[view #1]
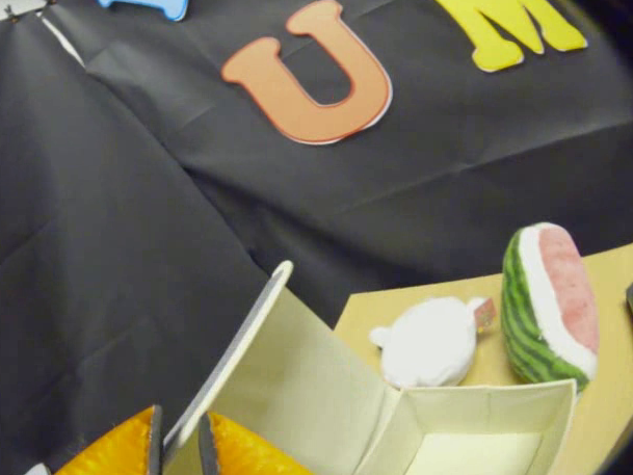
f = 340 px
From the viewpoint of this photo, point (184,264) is 31.1 in away.
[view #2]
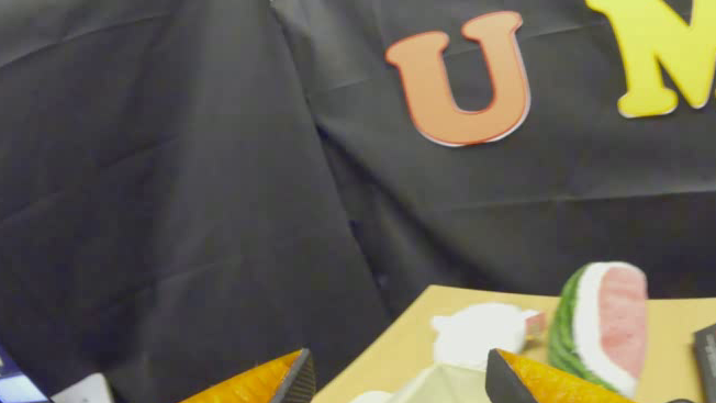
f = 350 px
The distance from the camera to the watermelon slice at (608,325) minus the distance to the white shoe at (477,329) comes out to -5.5 in.
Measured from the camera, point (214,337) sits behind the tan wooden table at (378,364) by 8.0 in.
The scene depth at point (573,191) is 24.6 in.
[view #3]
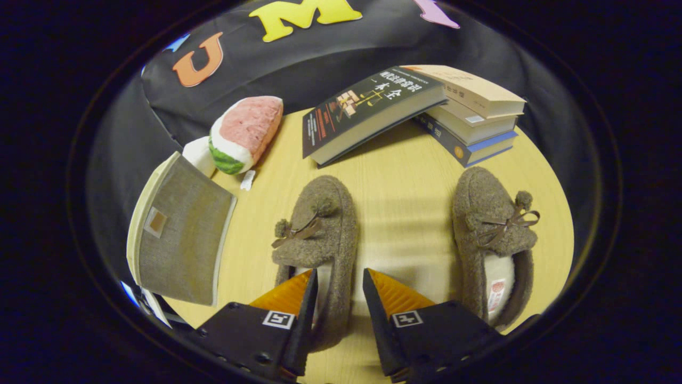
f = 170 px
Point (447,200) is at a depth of 8.1 in.
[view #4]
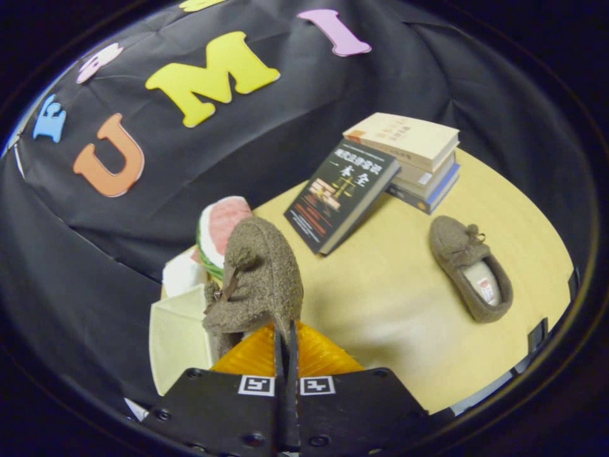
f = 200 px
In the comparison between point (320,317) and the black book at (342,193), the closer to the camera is point (320,317).
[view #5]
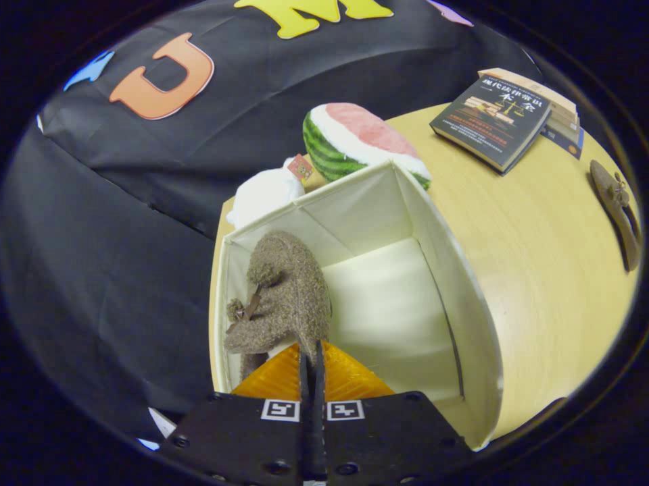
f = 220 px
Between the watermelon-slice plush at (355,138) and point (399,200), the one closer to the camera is point (399,200).
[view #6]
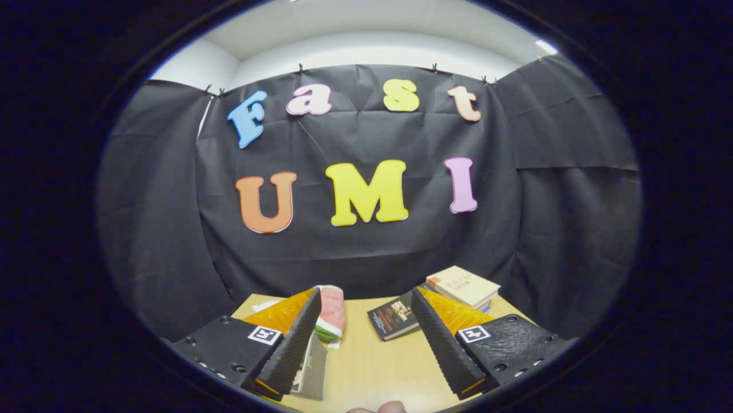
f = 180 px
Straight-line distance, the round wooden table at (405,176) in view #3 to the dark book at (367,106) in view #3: 5.7 in.
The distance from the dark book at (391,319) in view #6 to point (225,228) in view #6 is 35.5 in.
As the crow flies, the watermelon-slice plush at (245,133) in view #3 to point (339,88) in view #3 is 15.7 in.
